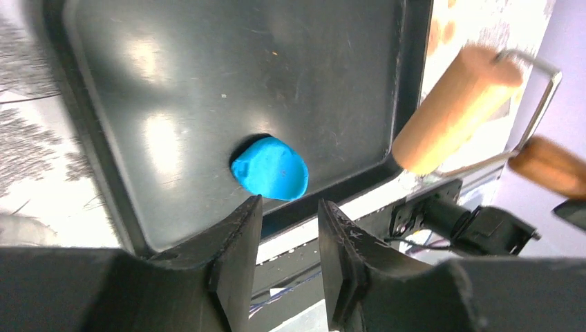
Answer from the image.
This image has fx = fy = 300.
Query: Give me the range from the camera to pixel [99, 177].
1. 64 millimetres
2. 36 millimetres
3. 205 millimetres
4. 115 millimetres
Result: 3
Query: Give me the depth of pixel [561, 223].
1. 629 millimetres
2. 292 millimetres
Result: 1
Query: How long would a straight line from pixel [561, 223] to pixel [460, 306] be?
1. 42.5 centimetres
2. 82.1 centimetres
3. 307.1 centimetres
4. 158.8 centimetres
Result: 2
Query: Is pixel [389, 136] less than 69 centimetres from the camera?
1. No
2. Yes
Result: 2
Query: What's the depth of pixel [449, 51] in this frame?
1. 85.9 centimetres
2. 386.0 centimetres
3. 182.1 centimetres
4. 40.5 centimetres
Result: 4
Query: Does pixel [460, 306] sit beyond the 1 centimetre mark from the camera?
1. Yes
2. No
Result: 1
